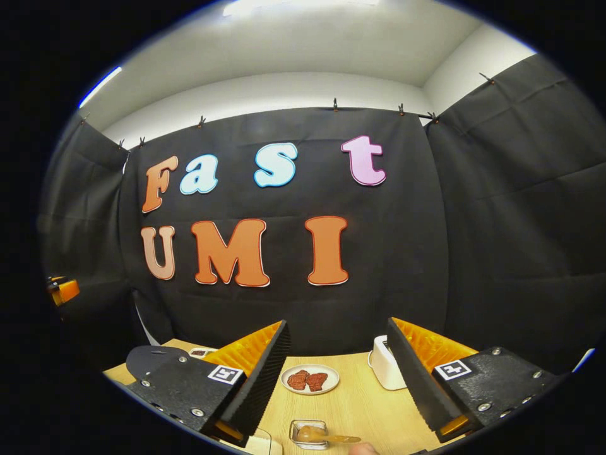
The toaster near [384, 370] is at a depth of 40.2 centimetres.
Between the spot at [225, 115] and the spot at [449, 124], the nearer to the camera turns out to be the spot at [449, 124].
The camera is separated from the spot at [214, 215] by 81.1 centimetres.
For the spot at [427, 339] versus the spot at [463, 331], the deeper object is the spot at [463, 331].
